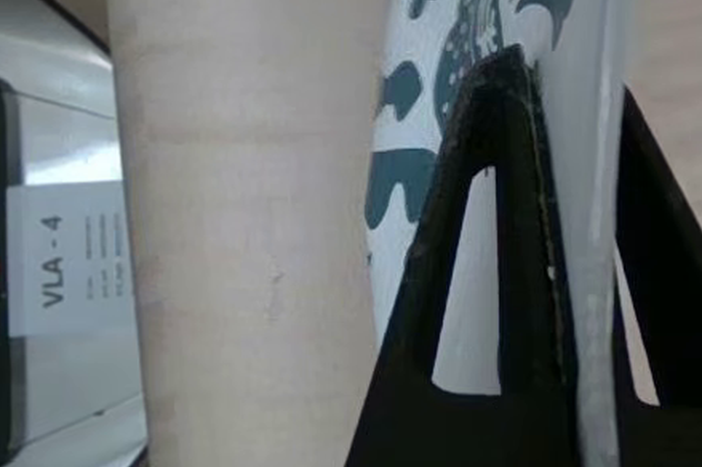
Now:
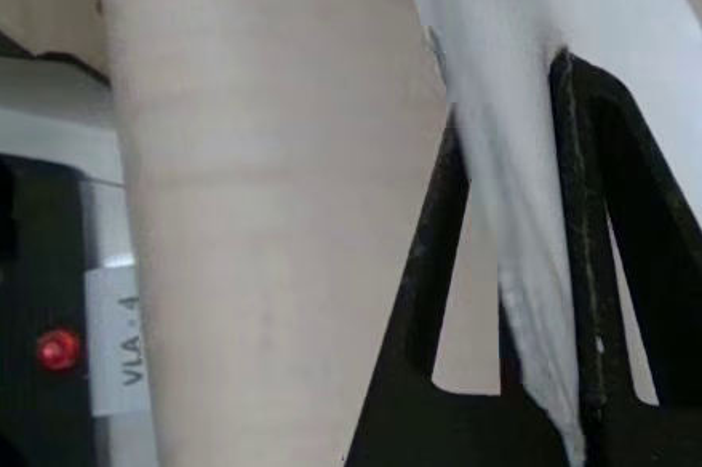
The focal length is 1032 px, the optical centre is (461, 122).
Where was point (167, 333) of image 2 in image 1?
[165, 290]
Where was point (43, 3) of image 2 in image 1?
out of view
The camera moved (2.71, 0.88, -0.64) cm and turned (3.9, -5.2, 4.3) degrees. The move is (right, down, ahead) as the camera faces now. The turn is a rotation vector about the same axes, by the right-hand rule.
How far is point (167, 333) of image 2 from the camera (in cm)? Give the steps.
In image 1: (165, 290)
Lens distortion: small
Corrected for the turn = (165, 290) rotated by (-3.9, 5.2, -4.3) degrees = (276, 377)
Shift in x = 276 - 167 = 109 px
Pixels from centre = 276 - 461 = -185 px
Depth = (focal length × move right - pixels from centre × move ahead) / shift = (1032 × 2.71 - (-185) × (-0.64)) / 109 = (2796.72 - 118.4) / 109 = 2678.32 / 109 = 24.6 cm
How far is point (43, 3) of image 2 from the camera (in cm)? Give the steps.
In image 1: out of view, so can't triangulate
Estimated depth ≈ 114.3 cm
